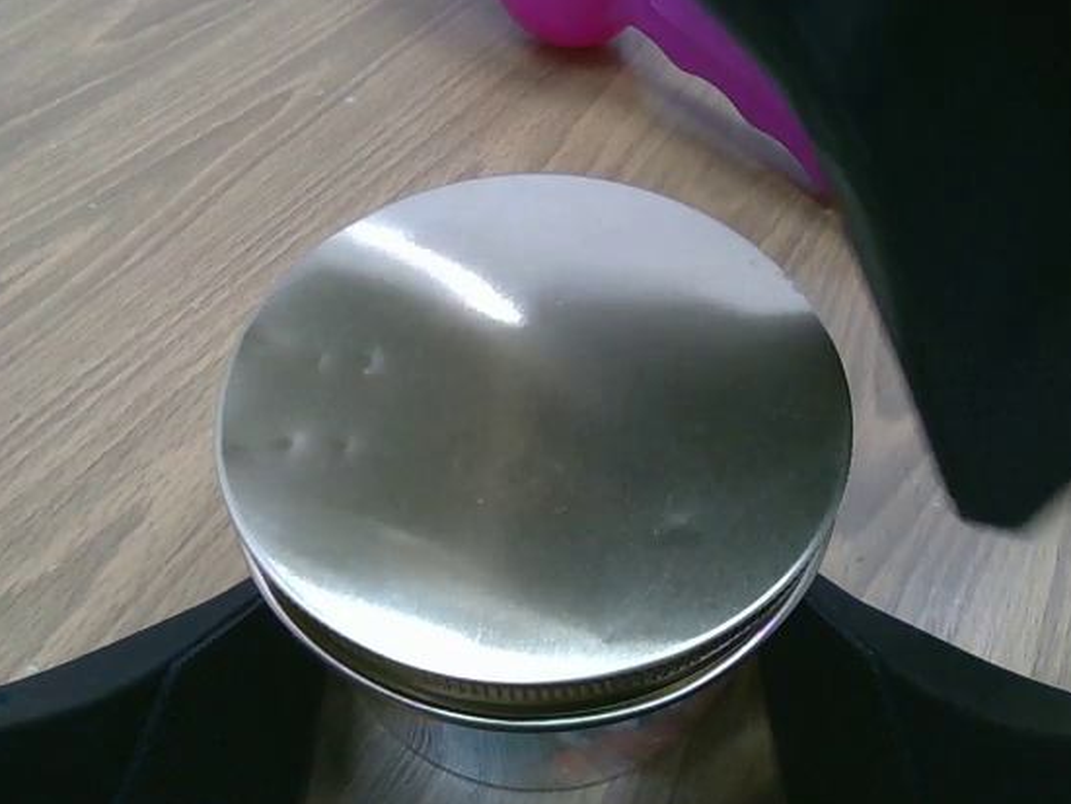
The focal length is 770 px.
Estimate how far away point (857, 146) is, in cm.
6.7
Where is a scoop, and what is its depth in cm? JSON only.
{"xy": [563, 14], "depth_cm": 24.1}
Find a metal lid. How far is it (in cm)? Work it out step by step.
Location: (538, 413)
Opposite edges: (222, 483), (848, 403)
Size in pixels = sqrt((848 - 222)^2 + (483 - 403)^2) = 631 px
Actual size: about 7.8 cm
Depth = focal length * actual size / size in pixels = 770 * 7.8 / 631 = 9.5 cm
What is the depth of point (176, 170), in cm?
22.2
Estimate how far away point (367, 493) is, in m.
0.089
